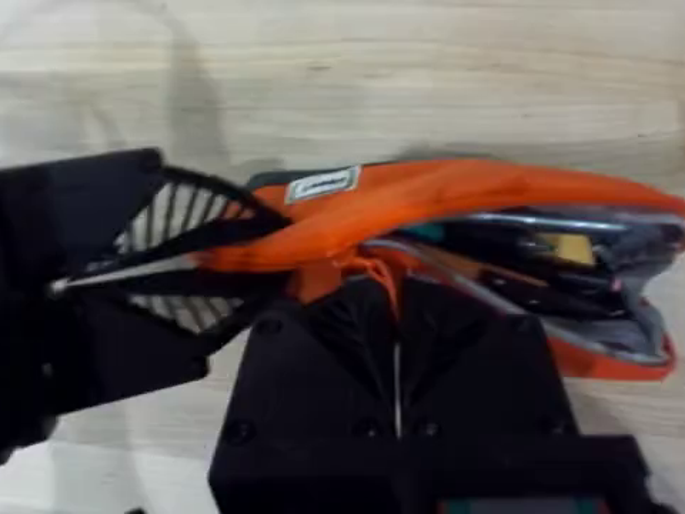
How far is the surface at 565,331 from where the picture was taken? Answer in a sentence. That's 23.6 centimetres.
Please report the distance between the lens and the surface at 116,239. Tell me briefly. Approximately 19.2 centimetres.
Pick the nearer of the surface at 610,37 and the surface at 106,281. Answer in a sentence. The nearer one is the surface at 106,281.
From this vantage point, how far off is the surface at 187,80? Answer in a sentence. The depth is 31.7 centimetres.
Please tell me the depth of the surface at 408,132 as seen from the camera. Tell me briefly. Estimated at 29.1 centimetres.
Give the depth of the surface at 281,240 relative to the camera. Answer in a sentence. The camera is 22.4 centimetres from the surface at 281,240.
